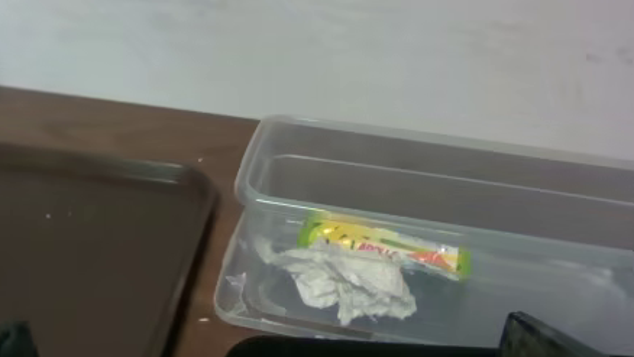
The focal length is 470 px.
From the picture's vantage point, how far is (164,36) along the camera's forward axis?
0.567 meters

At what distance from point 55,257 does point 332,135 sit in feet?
0.758

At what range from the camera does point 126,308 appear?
30.6 centimetres

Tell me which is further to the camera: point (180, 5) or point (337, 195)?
point (180, 5)

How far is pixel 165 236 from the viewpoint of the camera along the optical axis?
38.2 centimetres

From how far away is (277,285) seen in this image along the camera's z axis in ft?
1.100

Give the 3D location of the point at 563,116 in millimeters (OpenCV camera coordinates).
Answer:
(288, -73, 593)

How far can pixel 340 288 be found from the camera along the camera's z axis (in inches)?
12.27

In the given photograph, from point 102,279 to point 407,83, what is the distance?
41.3 centimetres

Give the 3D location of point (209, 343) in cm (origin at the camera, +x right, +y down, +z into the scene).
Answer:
(-7.0, 10.7, 29.8)

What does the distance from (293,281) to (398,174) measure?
0.386 feet

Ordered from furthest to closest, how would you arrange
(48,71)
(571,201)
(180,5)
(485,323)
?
(48,71) > (180,5) > (571,201) > (485,323)

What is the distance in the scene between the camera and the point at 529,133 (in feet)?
1.986

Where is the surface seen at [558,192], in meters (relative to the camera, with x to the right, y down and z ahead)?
(0.179, 0.011, 0.376)

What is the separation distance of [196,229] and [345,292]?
14.6cm

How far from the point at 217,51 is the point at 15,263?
34.9cm

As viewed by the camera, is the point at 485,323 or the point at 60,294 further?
the point at 485,323

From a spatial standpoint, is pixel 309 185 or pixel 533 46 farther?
pixel 533 46

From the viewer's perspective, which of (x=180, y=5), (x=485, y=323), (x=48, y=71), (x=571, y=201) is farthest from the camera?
(x=48, y=71)

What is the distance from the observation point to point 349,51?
1.861 ft

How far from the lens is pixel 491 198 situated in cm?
38.4

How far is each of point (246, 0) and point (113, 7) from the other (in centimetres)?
16.7

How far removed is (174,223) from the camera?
1.304 feet
